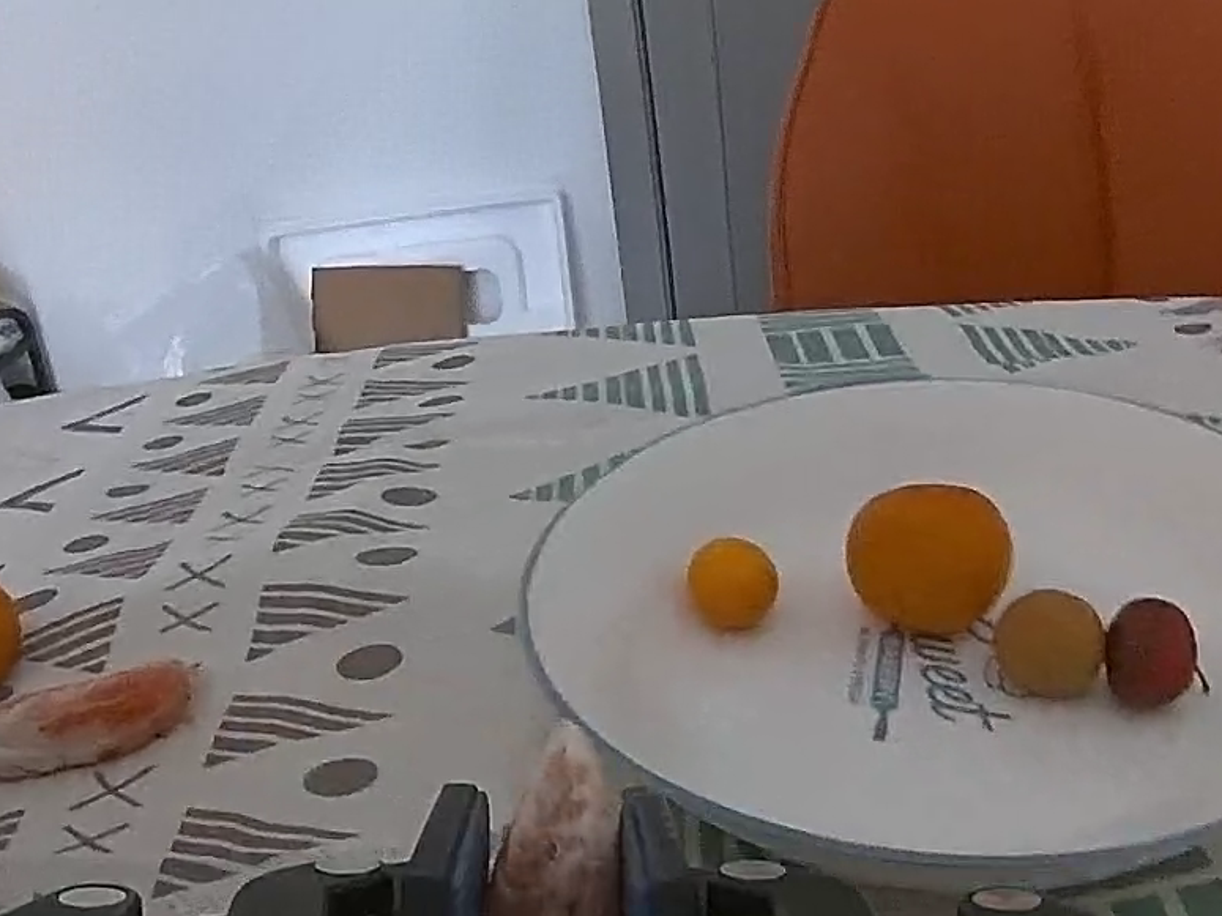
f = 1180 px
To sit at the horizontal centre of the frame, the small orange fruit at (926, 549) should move left.
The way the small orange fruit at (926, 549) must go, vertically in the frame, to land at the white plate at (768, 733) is down.
